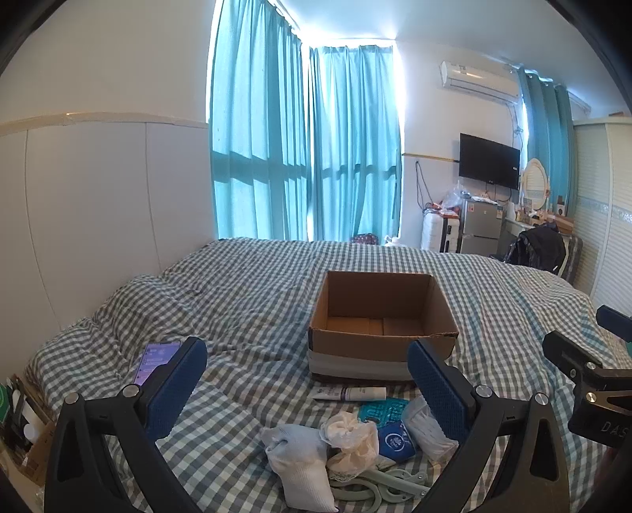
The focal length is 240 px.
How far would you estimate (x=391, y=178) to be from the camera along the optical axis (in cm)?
222.4

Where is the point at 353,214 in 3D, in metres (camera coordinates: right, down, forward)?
(0.492, -0.588, 2.478)

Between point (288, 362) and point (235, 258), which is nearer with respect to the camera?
point (288, 362)

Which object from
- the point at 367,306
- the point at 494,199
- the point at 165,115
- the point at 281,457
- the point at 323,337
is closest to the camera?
the point at 281,457

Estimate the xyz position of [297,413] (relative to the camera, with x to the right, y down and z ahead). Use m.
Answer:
(-0.013, 0.201, 0.299)

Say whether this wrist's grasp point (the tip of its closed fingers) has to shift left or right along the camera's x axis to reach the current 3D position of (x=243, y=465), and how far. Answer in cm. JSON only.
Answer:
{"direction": "left", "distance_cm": 6.9}

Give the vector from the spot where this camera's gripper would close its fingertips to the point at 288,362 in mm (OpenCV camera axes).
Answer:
(-30, 117, 247)

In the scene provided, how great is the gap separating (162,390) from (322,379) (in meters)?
0.328

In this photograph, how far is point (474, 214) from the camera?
1659mm

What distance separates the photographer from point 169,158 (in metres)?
0.646

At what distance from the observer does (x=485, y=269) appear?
0.605m

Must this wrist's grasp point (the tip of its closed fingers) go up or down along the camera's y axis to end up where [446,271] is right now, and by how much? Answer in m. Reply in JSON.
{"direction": "up", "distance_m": 0.032}

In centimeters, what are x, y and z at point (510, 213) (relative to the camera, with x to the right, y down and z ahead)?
(196.8, -54.7, 167.8)

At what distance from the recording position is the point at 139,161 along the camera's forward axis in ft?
1.738

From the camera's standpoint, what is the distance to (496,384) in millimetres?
266

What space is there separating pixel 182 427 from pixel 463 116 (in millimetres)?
2771

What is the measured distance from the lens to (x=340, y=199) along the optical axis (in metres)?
2.436

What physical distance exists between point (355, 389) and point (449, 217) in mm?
1884

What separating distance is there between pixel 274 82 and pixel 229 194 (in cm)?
93.9

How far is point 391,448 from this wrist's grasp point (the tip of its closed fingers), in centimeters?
20.9

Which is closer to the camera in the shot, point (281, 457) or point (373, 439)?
point (281, 457)

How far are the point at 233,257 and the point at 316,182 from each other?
1849mm

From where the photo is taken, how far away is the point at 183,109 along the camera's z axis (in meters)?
0.643

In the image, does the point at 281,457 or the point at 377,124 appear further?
the point at 377,124

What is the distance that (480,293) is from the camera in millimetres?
508

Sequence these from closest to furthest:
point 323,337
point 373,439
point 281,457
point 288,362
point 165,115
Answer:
1. point 281,457
2. point 373,439
3. point 323,337
4. point 288,362
5. point 165,115

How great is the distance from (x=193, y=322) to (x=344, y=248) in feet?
1.729
